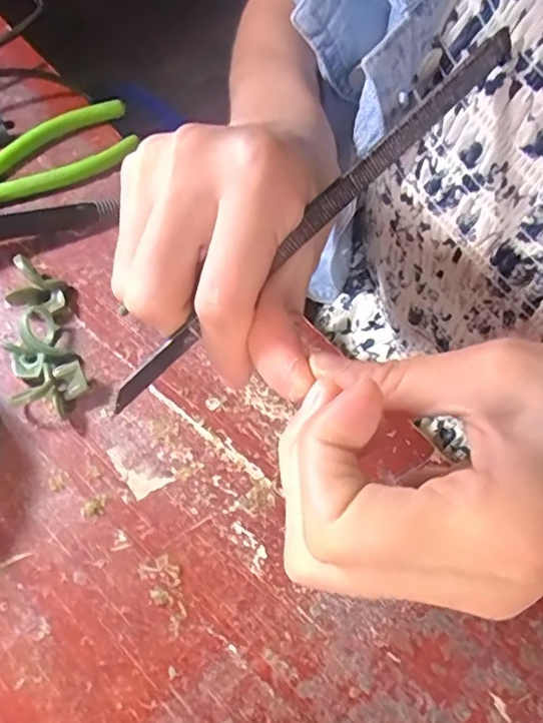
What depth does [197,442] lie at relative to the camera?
0.27m

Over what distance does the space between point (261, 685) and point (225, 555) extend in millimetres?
51

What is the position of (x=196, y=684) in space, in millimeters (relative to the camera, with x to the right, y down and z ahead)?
(-29, 124, 214)

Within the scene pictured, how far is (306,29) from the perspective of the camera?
0.818 ft

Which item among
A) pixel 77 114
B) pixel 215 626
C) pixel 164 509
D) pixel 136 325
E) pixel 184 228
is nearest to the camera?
pixel 184 228

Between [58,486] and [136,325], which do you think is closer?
[58,486]

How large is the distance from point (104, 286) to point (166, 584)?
0.16 m

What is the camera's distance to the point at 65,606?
22.6 cm

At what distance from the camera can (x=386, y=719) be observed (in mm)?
212

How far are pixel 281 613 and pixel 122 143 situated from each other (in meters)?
0.29

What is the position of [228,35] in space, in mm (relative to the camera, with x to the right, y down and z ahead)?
(-159, -1219, 2085)

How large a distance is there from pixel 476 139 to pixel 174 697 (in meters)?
0.23

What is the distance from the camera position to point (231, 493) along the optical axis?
0.25 metres

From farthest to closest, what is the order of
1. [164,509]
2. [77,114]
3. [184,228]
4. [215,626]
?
[77,114], [164,509], [215,626], [184,228]

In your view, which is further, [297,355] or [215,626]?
[215,626]

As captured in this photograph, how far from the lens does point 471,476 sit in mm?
120

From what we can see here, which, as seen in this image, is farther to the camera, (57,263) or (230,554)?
(57,263)

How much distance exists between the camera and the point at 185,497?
25.1 cm

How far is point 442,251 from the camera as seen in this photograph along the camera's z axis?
217 millimetres

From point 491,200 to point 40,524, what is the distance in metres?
0.22

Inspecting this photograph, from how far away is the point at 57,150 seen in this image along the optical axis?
14.10 inches

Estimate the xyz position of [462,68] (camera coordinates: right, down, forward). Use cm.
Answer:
(5.6, -8.6, 16.5)

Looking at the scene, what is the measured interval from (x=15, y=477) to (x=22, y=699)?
88mm
